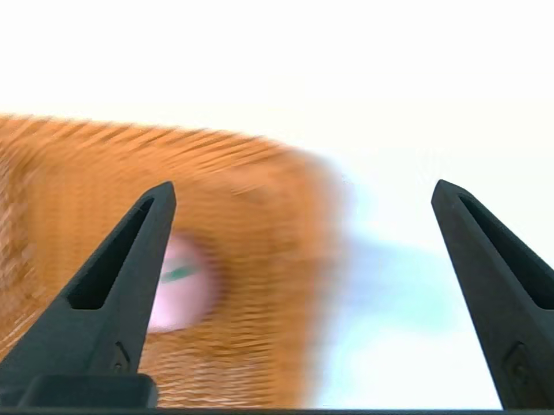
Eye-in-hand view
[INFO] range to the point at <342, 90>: 25.5 cm
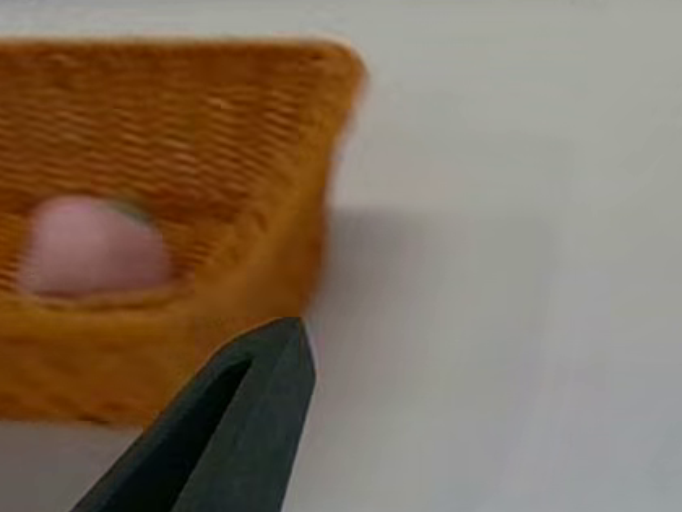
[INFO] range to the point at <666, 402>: 36.0 cm
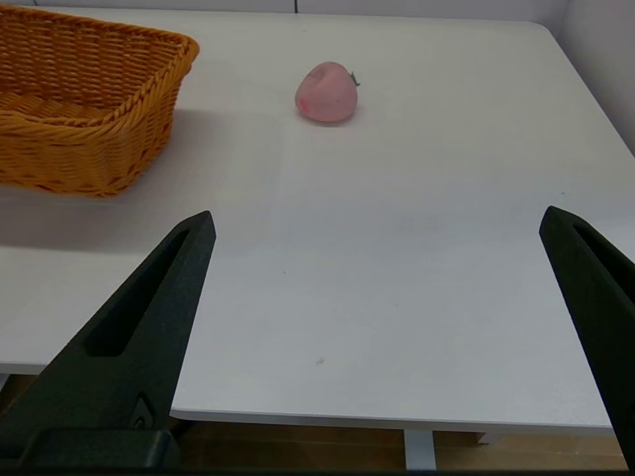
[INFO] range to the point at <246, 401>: 23.0 cm
